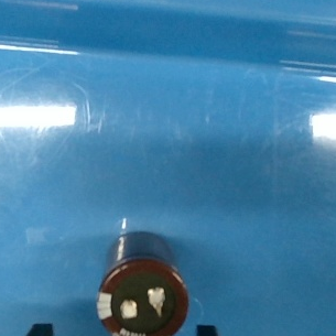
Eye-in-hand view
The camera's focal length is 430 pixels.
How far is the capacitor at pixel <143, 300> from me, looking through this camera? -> Approximately 135 millimetres.
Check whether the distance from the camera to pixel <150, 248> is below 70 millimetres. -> Nope.
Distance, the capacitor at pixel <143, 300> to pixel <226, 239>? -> Approximately 61 millimetres.
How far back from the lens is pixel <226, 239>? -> Approximately 186 millimetres.
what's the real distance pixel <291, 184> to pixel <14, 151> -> Approximately 118 millimetres.
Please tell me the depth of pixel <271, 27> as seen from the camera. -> Approximately 157 millimetres.
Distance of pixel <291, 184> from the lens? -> Approximately 187 millimetres.
